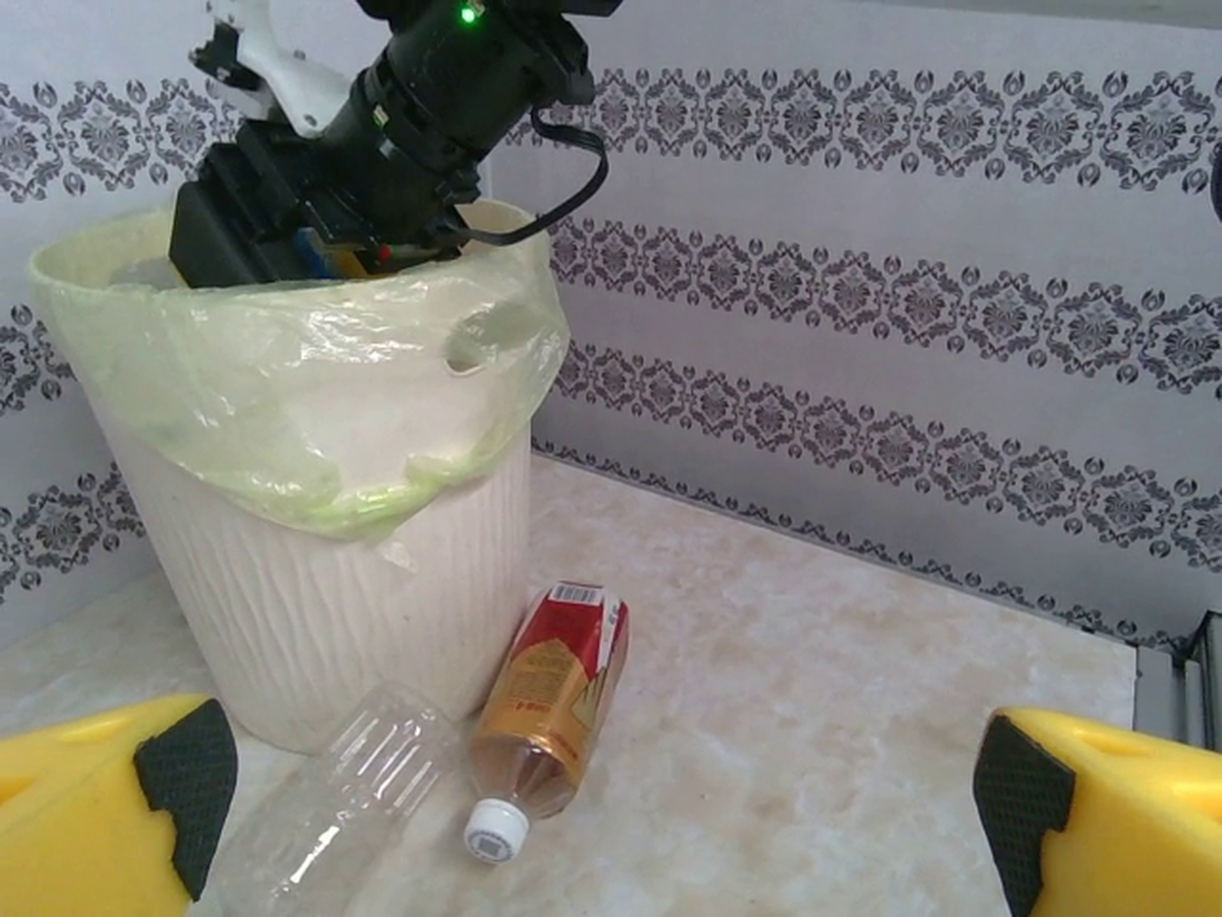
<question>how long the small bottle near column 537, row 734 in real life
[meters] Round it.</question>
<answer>I'd guess 0.18 meters.</answer>
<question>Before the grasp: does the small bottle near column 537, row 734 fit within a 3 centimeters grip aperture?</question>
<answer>no</answer>
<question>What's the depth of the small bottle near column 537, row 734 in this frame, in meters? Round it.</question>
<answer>Looks like 0.40 meters.</answer>
